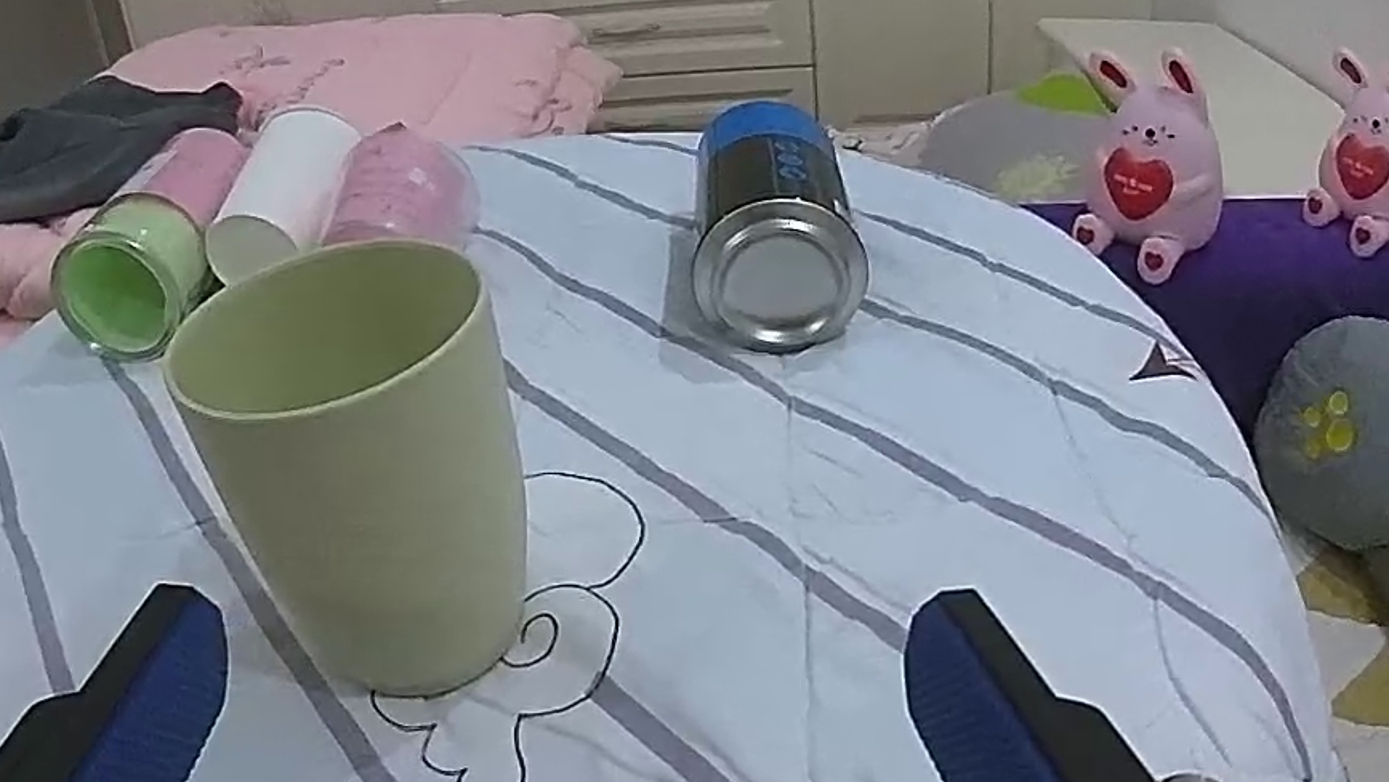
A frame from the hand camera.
If this image were projected onto a see-through screen, is the purple cushion at <1268, 279> on the left or right for viewers behind the screen?
Answer: Left
Was the camera aimed too far right to have the cup centred?
Answer: Yes
